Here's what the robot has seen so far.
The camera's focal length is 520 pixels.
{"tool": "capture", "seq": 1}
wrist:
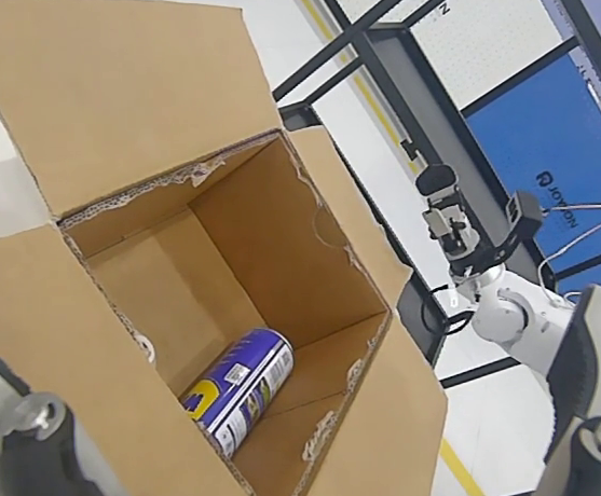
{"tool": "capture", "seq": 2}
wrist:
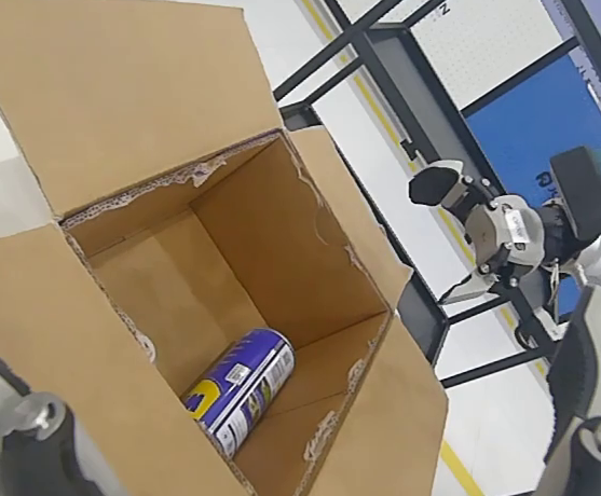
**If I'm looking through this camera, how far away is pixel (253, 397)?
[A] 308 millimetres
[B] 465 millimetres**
B

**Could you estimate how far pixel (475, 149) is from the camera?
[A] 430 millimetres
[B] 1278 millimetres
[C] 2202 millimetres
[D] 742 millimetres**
B

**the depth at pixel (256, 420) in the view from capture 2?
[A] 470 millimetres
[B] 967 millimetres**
A

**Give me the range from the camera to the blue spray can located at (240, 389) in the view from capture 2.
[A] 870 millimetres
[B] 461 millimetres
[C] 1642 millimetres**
B

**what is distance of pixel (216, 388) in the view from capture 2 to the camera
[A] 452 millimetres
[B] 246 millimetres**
A

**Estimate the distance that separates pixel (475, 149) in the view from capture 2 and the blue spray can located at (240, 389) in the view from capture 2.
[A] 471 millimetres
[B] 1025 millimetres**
B

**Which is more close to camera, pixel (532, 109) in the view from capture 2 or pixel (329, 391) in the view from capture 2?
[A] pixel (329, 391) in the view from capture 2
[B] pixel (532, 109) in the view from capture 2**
A

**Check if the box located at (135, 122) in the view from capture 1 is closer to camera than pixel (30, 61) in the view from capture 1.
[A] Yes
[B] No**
B

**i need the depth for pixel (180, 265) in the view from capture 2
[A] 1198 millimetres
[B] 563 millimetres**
B

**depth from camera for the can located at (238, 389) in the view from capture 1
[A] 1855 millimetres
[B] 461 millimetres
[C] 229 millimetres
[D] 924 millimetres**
B

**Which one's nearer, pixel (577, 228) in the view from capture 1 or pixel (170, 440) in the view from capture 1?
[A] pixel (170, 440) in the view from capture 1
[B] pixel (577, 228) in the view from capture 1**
A

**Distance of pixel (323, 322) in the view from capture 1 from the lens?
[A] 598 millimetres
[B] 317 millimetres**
A

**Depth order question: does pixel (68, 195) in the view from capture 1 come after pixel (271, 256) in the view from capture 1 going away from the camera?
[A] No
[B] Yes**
A

